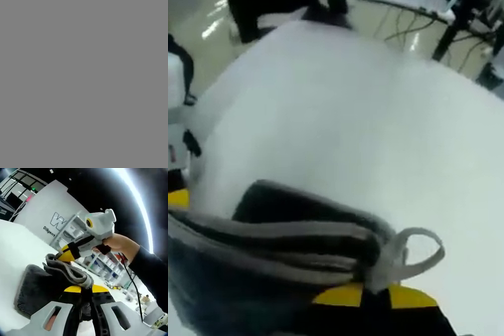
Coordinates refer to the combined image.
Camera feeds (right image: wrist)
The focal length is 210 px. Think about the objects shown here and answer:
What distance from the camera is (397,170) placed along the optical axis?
27.3 cm

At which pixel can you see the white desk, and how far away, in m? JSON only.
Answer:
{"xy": [437, 148], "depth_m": 0.300}

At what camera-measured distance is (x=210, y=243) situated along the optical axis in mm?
162

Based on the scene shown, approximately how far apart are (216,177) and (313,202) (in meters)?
0.141

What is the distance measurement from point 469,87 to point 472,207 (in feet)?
1.049

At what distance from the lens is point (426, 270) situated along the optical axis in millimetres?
208

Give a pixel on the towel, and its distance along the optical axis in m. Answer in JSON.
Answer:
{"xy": [272, 259], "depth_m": 0.157}

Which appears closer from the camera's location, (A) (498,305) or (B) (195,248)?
(B) (195,248)

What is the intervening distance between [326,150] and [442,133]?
0.636 ft

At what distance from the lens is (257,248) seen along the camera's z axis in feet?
0.533

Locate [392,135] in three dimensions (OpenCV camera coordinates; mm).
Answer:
(81, -48, 300)

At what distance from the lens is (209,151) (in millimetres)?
260

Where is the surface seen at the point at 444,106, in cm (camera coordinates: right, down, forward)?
(20.2, -12.2, 35.1)

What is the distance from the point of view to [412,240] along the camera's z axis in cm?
22.7

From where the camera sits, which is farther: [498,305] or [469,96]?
[469,96]

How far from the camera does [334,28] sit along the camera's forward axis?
1.461 feet

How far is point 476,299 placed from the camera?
194mm

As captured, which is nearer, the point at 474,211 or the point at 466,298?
the point at 466,298

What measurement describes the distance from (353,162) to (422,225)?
4.72 inches
